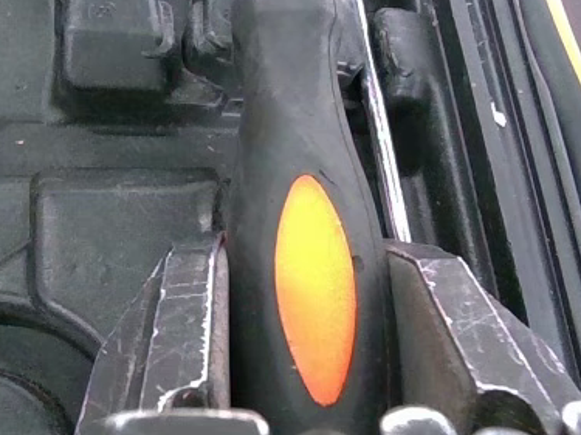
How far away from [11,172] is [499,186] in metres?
0.097

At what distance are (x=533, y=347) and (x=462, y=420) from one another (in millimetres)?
12

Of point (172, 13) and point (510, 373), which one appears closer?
point (510, 373)

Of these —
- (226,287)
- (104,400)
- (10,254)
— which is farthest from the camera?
(10,254)

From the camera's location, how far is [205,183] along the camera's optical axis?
4.56 inches

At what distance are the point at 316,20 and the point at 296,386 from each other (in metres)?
0.060

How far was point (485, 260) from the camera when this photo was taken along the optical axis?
0.124 meters

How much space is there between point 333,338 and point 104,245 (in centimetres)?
4.7

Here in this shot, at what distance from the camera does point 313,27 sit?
0.335 feet

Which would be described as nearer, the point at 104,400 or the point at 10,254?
the point at 104,400

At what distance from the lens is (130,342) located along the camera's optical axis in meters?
0.067

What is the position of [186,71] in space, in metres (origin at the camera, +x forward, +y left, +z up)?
(0.129, 0.022, 0.030)

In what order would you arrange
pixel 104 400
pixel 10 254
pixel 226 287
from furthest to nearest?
pixel 10 254 > pixel 226 287 > pixel 104 400

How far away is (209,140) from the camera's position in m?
0.132

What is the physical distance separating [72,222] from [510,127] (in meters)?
0.093

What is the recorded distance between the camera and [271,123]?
0.308 ft

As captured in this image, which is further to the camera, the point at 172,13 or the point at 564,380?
the point at 172,13

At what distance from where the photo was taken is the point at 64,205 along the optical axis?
0.346 feet

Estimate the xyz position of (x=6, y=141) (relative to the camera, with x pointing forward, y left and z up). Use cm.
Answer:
(12.1, 5.7, 1.5)

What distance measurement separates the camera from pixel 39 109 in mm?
126

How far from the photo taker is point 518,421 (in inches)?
2.38

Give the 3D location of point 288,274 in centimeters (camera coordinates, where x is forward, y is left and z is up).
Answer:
(8.1, 0.0, -0.8)
